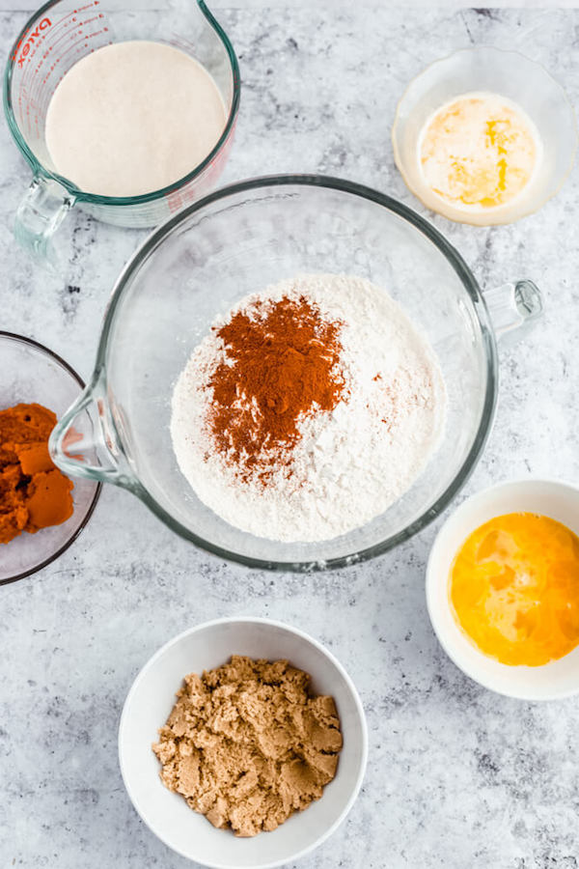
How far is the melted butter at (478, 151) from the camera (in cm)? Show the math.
Opposite edges: (417, 151), (539, 151)
Physical span ≈ 7.2 cm
Span in pixels = 539 − 417 = 122 px
Focal length ≈ 1360 px
Depth = focal length × physical span ÷ span in pixels = 1360 × 7.2 ÷ 122 = 80.3 cm
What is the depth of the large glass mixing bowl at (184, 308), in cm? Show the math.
Opposite edges: (116, 283), (476, 464)
Physical span ≈ 21.9 cm
Span in pixels = √((476 − 116)² + (464 − 283)²) = 403 px
Depth = focal length × physical span ÷ span in pixels = 1360 × 21.9 ÷ 403 = 73.9 cm
